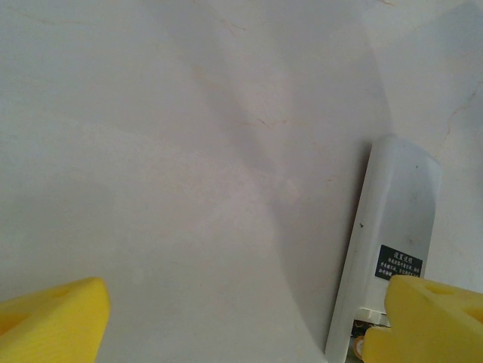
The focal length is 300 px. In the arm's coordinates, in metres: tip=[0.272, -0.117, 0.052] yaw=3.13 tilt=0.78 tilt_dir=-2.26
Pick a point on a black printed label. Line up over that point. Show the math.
Black printed label: pixel (393, 262)
Spot straight below the gripper: (201, 274)
Error right in the picture ~ 0.104 m
Error up in the picture ~ -0.003 m
Picture right, in the arm's axes = (cos(yaw), sin(yaw)) = (cos(3.13), sin(3.13)) = (-1.000, 0.012)
Picture up, in the arm's axes = (-sin(yaw), cos(yaw)) = (-0.012, -1.000)
Move = error right * picture right + error up * picture up = 0.104 * (-1.000, 0.012) + (-0.003) * (-0.012, -1.000) = (-0.104, 0.004) m
New position = tip + move = (0.272, -0.117) + (-0.104, 0.004) = (0.168, -0.113) m
Distance to move = sqrt((-0.104)**2 + 0.004**2) = 0.104 m
Lined up before moving (within 0.02 m)? 0.104 >= 0.02, so no
